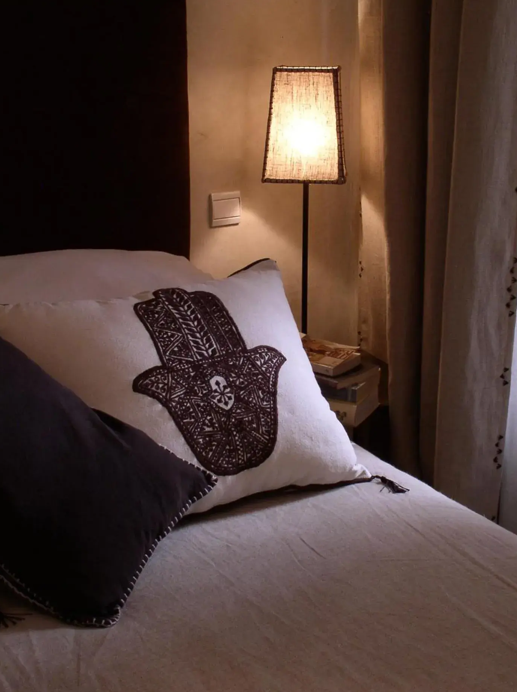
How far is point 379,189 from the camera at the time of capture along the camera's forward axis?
7.38ft

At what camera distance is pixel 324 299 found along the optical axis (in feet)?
7.96

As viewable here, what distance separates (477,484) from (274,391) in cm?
76

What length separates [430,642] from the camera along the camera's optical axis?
109 cm

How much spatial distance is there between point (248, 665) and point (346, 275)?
1.56m

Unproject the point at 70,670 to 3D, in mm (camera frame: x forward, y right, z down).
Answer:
(1037, -242, 418)

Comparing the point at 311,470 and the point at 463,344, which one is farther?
the point at 463,344

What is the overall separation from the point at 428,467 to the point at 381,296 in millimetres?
509

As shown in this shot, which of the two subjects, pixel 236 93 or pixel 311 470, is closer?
pixel 311 470

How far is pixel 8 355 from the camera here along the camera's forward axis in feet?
4.07

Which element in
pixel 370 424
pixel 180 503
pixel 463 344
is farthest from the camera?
pixel 370 424

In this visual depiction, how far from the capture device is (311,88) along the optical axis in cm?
196

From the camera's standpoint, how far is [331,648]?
1.07 meters

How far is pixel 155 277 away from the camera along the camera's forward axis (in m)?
1.73

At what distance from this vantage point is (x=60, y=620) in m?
1.14

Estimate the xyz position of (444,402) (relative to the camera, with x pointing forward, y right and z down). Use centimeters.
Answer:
(192, 44, 14)

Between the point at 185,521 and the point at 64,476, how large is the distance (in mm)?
298

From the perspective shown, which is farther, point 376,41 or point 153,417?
point 376,41

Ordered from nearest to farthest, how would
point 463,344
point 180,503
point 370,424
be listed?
point 180,503 → point 463,344 → point 370,424

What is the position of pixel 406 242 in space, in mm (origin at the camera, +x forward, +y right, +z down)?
(2028, 376, -263)

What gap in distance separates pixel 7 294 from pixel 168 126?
649 millimetres

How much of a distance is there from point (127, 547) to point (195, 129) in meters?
1.28

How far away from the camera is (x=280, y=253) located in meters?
2.32
